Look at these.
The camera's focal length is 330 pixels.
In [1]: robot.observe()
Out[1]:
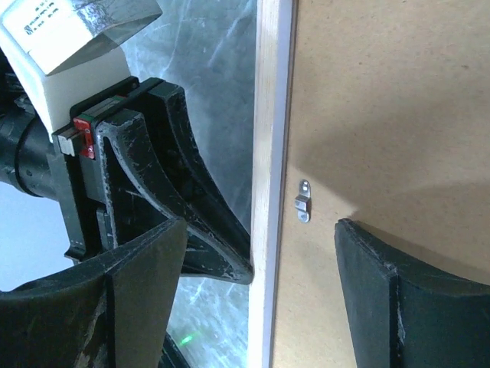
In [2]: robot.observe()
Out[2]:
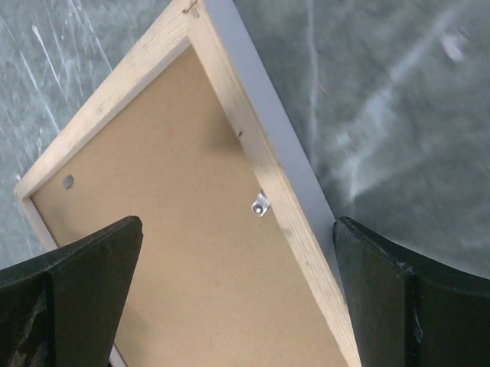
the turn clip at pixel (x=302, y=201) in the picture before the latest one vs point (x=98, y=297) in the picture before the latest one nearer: point (x=98, y=297) in the picture before the latest one
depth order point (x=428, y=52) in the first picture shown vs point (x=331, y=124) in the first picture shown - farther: point (x=331, y=124) in the first picture shown
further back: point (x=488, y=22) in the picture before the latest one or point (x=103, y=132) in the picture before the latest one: point (x=103, y=132) in the picture before the latest one
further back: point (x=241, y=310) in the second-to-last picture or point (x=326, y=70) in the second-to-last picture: point (x=241, y=310) in the second-to-last picture
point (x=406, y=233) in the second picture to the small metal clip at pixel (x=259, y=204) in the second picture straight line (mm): 68
